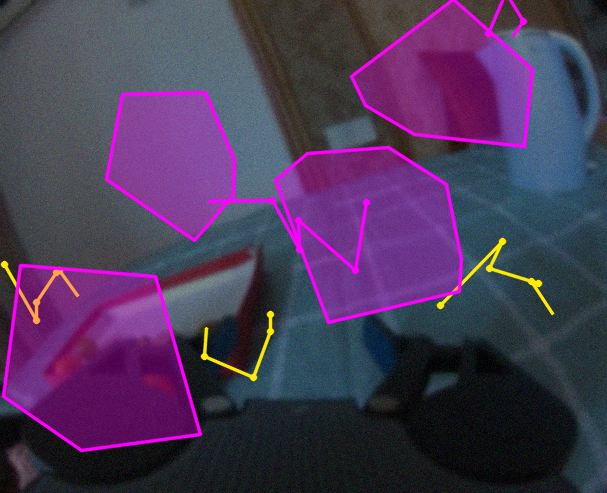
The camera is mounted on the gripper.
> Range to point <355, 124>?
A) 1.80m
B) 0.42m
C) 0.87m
C
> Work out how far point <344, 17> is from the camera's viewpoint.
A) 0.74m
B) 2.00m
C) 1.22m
A
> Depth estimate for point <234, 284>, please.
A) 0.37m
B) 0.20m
A
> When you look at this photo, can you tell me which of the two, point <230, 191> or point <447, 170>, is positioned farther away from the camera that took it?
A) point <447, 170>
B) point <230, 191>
B
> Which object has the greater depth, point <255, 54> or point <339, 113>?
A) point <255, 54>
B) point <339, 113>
B
